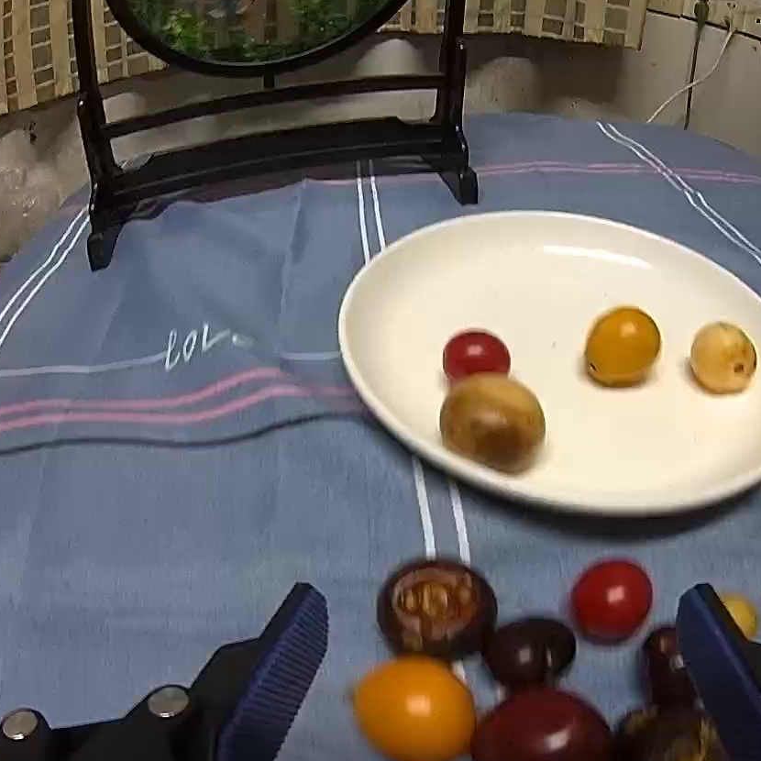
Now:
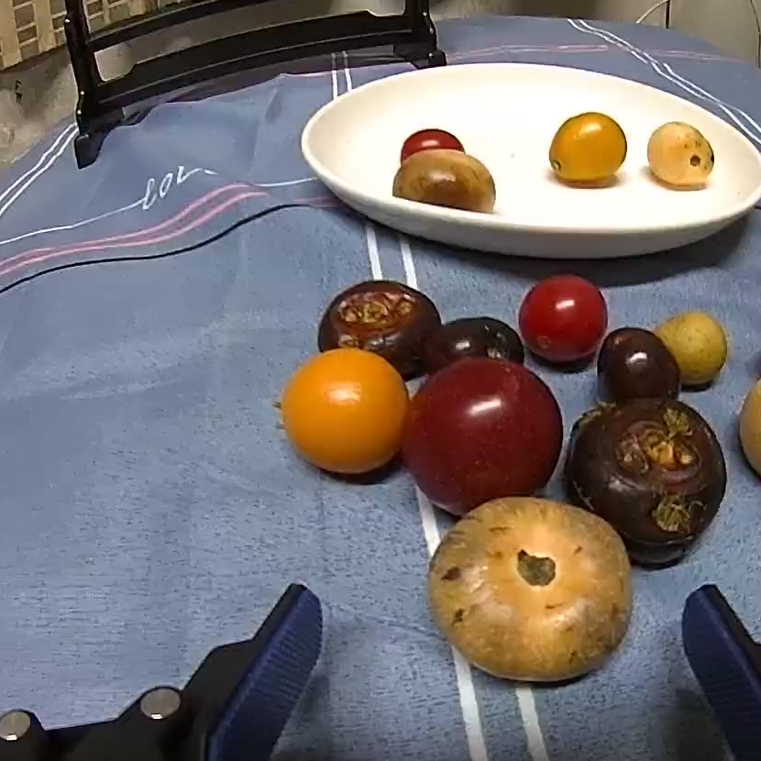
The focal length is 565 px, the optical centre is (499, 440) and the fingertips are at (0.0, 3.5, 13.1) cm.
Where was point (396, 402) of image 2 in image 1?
[465, 715]
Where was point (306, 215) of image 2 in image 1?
[348, 433]
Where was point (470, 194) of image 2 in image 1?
[522, 443]
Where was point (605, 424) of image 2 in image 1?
[648, 739]
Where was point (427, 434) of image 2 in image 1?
[497, 755]
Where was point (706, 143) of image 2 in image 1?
[751, 348]
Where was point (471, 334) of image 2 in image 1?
[531, 639]
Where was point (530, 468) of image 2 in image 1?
out of view
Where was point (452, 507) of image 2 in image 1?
out of view
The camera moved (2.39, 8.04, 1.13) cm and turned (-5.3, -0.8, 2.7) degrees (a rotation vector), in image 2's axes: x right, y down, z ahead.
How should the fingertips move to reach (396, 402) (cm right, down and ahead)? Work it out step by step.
Same point in image 1: (465, 715)
Lens distortion: too large to triangulate
Depth ≈ 15.2 cm
Right of the camera = (x - centre x) · depth / focal length = (396 - 499) · 15.2 / 565 = -2.8 cm
Down from the camera = (y - centre y) · depth / focal length = (402 - 440) · 15.2 / 565 = -1.0 cm
Offset = (right, down, depth) - fingertips = (-2.8, -1.0, 15.2) - (0.0, 3.5, 13.1) = (-2.8, -4.5, 2.1) cm
Would closing now pinch that exact spot? no
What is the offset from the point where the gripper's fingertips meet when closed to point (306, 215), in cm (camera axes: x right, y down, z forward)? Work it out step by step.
Same point in image 1: (348, 433)
Lens distortion: too large to triangulate
Depth ≈ 23.5 cm
Right of the camera ≈ -8.9 cm
Down from the camera ≈ -10.4 cm
Offset = (right, down, depth) - fingertips = (-8.9, -10.4, 23.5) - (0.0, 3.5, 13.1) = (-8.9, -13.9, 10.4) cm
Would closing now pinch that exact spot? no
